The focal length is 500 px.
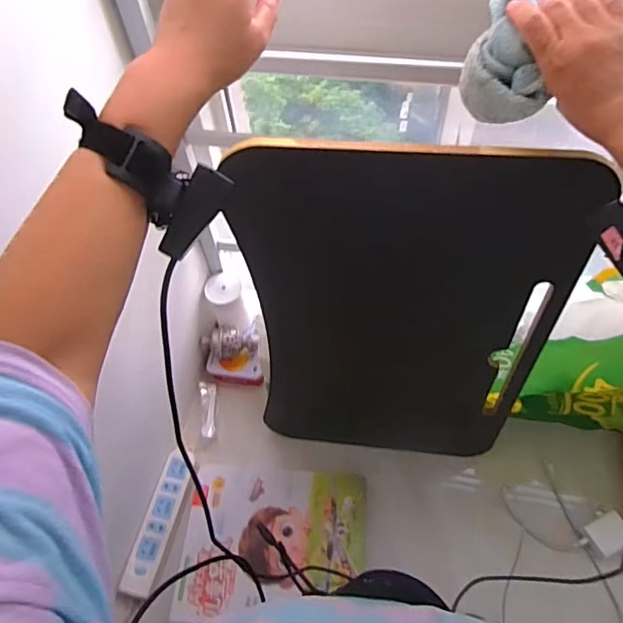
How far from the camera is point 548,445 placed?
88.3 centimetres

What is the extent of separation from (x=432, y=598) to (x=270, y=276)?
426mm

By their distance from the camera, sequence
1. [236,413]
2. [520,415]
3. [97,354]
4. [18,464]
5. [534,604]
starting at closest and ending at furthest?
1. [18,464]
2. [97,354]
3. [534,604]
4. [520,415]
5. [236,413]

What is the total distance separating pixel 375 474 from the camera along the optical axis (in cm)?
86.7

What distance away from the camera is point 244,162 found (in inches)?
21.46

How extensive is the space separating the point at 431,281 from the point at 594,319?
0.731 feet

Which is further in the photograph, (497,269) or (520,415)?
(520,415)

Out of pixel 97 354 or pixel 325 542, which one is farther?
pixel 325 542

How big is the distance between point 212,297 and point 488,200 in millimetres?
522

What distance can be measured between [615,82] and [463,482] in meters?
0.666

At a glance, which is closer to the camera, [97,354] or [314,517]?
[97,354]

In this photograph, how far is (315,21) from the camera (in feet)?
1.815

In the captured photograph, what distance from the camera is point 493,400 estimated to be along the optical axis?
75.0cm

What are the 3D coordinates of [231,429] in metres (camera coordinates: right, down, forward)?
(-0.149, 0.221, 0.939)

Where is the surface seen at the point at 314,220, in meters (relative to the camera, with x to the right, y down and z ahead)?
(0.004, -0.112, 0.612)

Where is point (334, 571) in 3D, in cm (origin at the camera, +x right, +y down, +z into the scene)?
(3.6, 40.8, 78.5)

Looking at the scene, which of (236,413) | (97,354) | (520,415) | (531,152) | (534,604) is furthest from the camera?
(236,413)

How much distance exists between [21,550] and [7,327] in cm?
12.2

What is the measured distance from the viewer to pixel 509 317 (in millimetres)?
631

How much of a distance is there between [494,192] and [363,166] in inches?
6.10

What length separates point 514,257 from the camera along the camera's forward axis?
0.605 meters

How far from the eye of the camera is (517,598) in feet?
2.507

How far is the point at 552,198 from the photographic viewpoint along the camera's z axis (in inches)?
22.16
